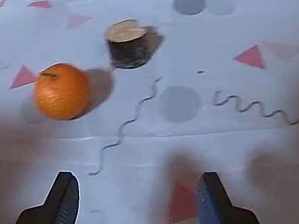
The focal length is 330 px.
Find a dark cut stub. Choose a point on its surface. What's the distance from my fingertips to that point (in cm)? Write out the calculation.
Where the fingertips would meet: at (139, 182), depth: about 12.9 cm
Dark cut stub: at (128, 42), depth: about 24.1 cm
Ahead = object depth - fingertip depth = 24.1 - 12.9 = 11.2 cm
Right of the fingertips: about -0.7 cm
Down from the fingertips: about -7.2 cm
Distance = sqrt(ahead^2 + right^2 + down^2) = sqrt(11.2^2 + (-0.7)^2 + (-7.2)^2) = 13.3 cm
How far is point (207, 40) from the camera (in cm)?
26.2
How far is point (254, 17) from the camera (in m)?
0.270
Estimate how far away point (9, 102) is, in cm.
24.9
